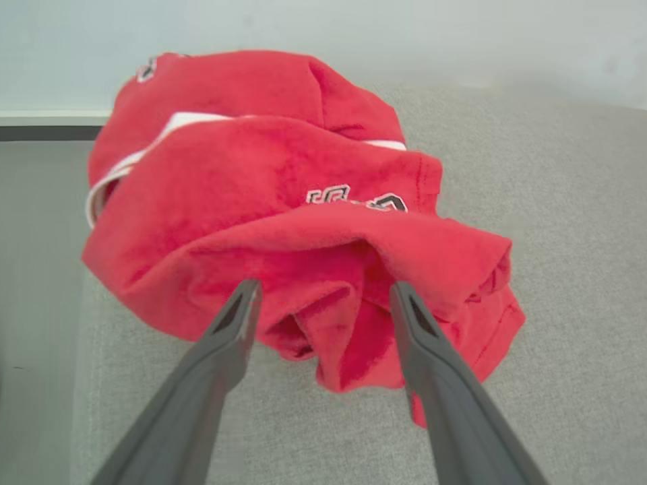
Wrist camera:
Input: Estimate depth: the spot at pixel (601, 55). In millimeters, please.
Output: 529 mm
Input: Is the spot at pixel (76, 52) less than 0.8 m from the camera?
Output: yes
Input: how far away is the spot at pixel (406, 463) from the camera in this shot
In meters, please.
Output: 0.182 m
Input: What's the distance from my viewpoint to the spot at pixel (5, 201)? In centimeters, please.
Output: 58.7 cm
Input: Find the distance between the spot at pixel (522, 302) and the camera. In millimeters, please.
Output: 233 mm
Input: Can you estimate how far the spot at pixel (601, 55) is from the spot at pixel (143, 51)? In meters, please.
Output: 0.718 m
